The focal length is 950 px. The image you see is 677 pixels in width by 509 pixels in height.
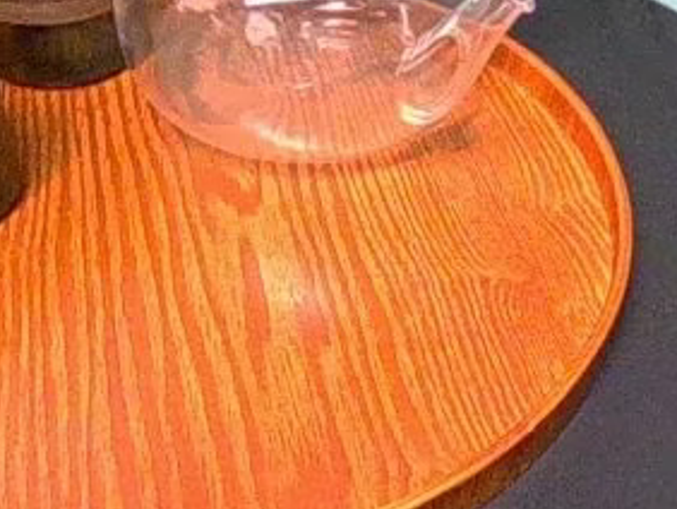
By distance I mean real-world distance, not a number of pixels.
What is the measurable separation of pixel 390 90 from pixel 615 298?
0.358 feet

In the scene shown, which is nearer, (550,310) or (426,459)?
(426,459)

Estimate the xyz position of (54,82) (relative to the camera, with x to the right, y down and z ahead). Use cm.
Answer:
(-11.3, -6.8, 40.9)

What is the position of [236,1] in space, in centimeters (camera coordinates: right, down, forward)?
(-3.3, -8.4, 33.7)

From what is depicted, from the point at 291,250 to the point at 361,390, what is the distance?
69mm

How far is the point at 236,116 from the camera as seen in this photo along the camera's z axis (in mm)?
353

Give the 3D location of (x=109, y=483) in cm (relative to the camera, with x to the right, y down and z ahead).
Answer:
(-6.2, 6.3, 26.1)

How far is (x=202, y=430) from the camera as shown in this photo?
0.274 meters

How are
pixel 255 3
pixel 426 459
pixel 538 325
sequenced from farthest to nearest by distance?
pixel 255 3 > pixel 538 325 > pixel 426 459

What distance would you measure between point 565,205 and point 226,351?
13.7cm

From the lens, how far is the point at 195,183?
36.4 cm

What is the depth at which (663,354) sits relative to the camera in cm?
29.2

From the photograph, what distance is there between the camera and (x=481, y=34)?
0.319m

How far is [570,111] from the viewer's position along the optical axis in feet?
1.244

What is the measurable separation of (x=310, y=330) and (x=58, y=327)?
79 millimetres

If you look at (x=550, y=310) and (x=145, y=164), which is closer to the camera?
(x=550, y=310)

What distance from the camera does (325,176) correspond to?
0.366 metres

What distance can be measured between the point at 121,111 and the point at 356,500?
0.213m

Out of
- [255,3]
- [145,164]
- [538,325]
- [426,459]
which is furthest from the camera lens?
[145,164]

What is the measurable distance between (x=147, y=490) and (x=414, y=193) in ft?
0.506

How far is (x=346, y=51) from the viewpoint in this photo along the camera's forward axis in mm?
333

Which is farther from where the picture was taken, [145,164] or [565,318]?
[145,164]

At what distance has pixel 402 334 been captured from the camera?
300 mm
